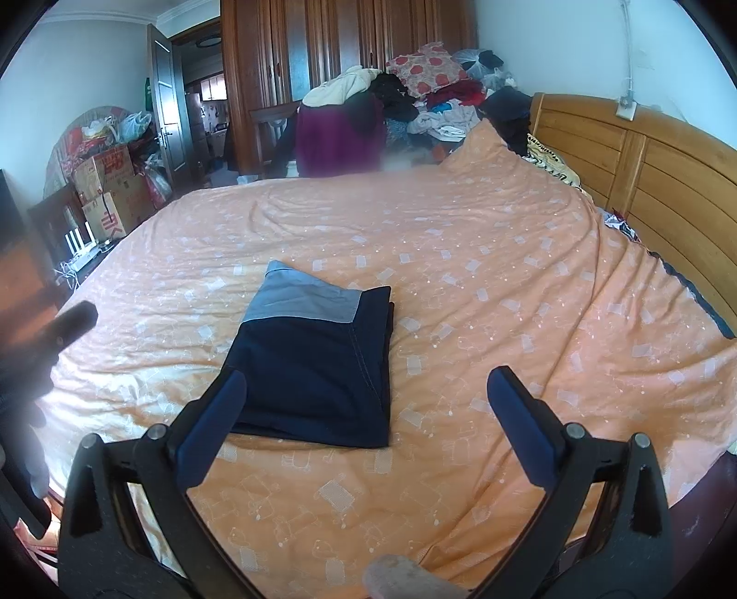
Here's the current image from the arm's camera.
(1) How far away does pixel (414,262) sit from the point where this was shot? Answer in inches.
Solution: 25.3 inches.
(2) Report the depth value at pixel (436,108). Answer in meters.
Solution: 1.346 meters.
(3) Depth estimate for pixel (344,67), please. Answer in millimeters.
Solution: 1568 millimeters.
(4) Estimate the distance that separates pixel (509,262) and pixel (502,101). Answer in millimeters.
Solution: 1196 millimeters.
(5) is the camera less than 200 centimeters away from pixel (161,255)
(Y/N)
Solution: Y.
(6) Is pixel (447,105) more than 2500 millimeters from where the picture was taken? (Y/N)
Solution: N.
